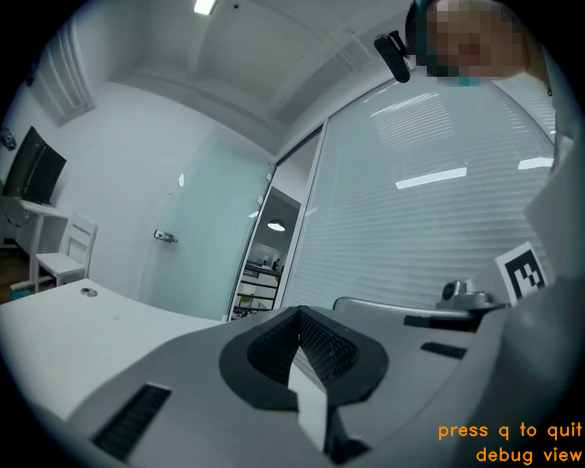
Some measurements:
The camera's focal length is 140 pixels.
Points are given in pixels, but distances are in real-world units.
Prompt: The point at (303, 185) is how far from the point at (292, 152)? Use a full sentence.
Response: The real-world distance between the point at (292, 152) and the point at (303, 185) is approximately 78 centimetres.

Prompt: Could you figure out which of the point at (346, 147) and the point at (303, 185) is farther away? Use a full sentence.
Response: Looking at the point at (346, 147) and the point at (303, 185), the one further back is the point at (303, 185).

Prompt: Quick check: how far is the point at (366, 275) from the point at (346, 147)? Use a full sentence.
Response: The point at (366, 275) and the point at (346, 147) are 67 centimetres apart.

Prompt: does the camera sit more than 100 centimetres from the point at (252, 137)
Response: yes

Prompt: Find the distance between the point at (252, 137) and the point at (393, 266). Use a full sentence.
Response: The actual distance between the point at (252, 137) and the point at (393, 266) is close to 212 centimetres.

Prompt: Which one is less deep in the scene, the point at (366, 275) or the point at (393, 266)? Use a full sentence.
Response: Out of the point at (366, 275) and the point at (393, 266), closest to the camera is the point at (393, 266).

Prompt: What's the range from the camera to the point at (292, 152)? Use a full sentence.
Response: The depth of the point at (292, 152) is 142 centimetres.

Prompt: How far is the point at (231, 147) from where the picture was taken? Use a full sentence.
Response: The distance between the lens and the point at (231, 147) is 134 centimetres.

